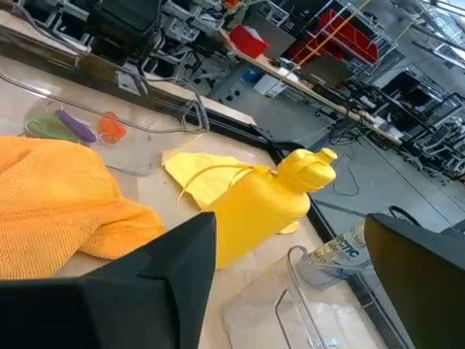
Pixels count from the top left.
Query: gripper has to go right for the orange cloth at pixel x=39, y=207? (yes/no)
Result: no
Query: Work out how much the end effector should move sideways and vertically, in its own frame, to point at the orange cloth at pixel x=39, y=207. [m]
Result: 0.191 m to the left and 0.065 m down
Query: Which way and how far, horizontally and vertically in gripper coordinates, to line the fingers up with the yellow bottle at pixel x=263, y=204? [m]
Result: 0.006 m to the left and 0.086 m down
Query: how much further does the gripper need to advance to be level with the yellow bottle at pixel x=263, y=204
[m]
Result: about 0.196 m
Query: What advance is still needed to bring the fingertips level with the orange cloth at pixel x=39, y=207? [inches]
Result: about 5.7 in
